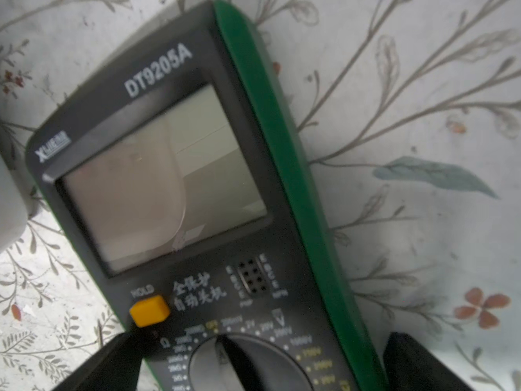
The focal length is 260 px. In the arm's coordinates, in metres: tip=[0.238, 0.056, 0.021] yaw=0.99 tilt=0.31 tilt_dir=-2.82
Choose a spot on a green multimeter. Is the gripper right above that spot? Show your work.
Green multimeter: pixel (165, 160)
Where the gripper would land: (266, 347)
Error right in the image ~ -0.031 m
Error up in the image ~ 0.062 m
Image right, in the arm's axes = (cos(yaw), sin(yaw)) = (cos(0.99), sin(0.99)) = (0.549, 0.836)
Image up, in the arm's axes = (-sin(yaw), cos(yaw)) = (-0.836, 0.549)
Move = error right * image right + error up * image up = -0.031 * (0.549, 0.836) + 0.062 * (-0.836, 0.549) = (-0.069, 0.008) m
New position = tip + move = (0.238, 0.056) + (-0.069, 0.008) = (0.169, 0.064) m
Distance to move = sqrt((-0.069)**2 + 0.008**2) = 0.069 m
Lined up (within 0.02 m)? 0.069 >= 0.02, so no
